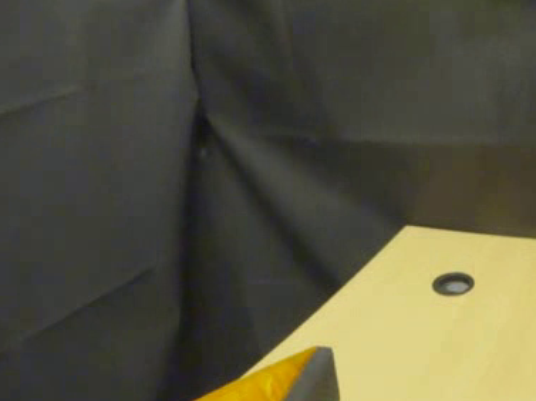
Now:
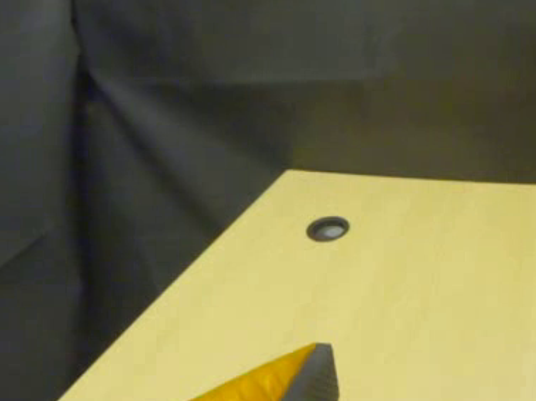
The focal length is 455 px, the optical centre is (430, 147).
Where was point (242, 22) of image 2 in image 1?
[368, 82]
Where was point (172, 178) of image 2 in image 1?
[289, 224]
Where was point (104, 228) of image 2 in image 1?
[213, 266]
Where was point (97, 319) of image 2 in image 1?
[201, 352]
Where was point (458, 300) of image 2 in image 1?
out of view
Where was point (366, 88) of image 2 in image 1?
[496, 153]
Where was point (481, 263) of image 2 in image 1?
out of view
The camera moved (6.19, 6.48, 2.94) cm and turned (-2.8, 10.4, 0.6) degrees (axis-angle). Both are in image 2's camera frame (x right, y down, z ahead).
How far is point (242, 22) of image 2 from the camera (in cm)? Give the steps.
Same point in image 1: (368, 82)
Lens distortion: too large to triangulate
Depth ≈ 58.5 cm
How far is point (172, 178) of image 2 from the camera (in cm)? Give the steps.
Same point in image 1: (289, 224)
Lens distortion: too large to triangulate
Depth ≈ 73.6 cm
